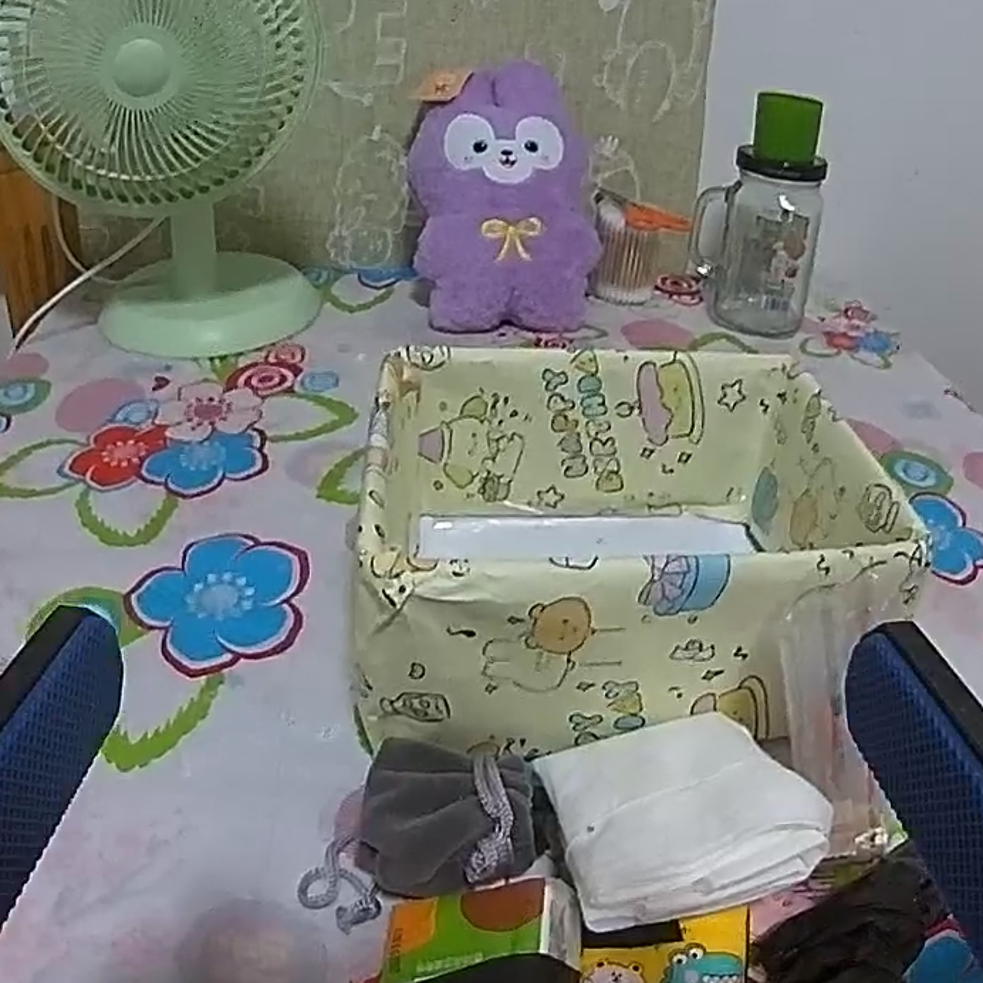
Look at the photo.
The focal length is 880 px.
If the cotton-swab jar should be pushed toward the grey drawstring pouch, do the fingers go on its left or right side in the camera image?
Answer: Right
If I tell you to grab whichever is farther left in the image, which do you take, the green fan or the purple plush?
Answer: The green fan
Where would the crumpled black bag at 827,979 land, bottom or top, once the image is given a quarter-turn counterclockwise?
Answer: Top
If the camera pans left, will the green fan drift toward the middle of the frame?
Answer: Yes
